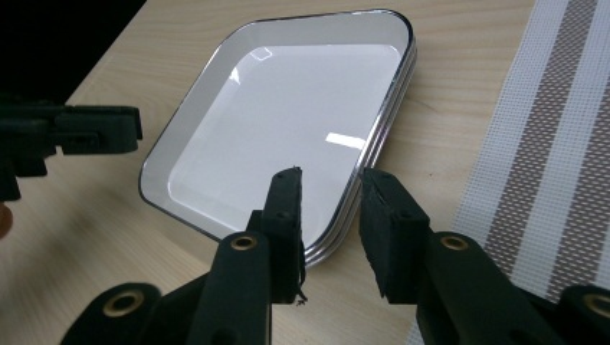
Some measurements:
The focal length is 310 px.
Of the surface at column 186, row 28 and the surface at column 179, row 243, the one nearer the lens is the surface at column 179, row 243.
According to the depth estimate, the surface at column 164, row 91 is 31.3cm from the camera.
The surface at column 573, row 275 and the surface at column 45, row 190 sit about 42.7cm from each other.
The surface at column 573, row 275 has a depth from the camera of 11.1cm.
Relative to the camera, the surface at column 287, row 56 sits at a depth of 23.8cm.
